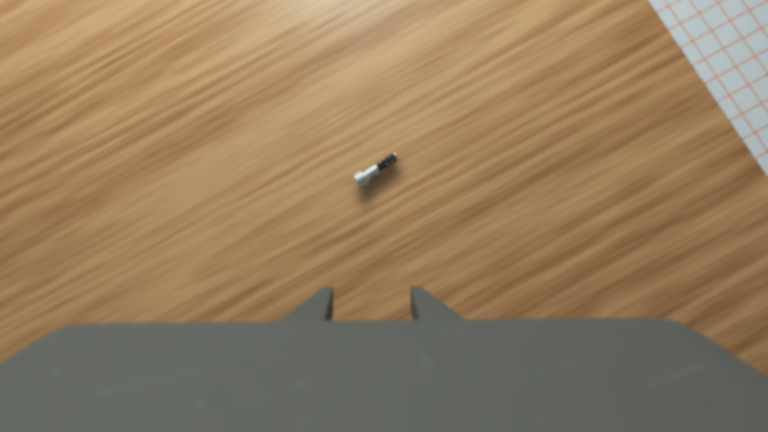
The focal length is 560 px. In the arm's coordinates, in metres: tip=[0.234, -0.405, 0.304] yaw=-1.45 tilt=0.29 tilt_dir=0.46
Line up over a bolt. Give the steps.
Bolt: pixel (374, 170)
Going straight down, the gripper lands at: (406, 280)
Offset right in the picture ≈ -0.021 m
Offset up in the picture ≈ 0.080 m
Picture right, in the arm's axes = (cos(yaw), sin(yaw)) = (cos(-1.45), sin(-1.45)) = (0.121, -0.993)
Picture up, in the arm's axes = (-sin(yaw), cos(yaw)) = (0.993, 0.121)
Move = offset right * picture right + offset up * picture up = -0.021 * (0.121, -0.993) + 0.080 * (0.993, 0.121) = (0.077, 0.031) m
Target = tip + move = (0.234, -0.405) + (0.077, 0.031) = (0.311, -0.374) m
Distance to move = sqrt(0.077^2 + 0.031^2) = 0.083 m
Lined up before the move (within 0.02 m)? 0.083 >= 0.02, so no
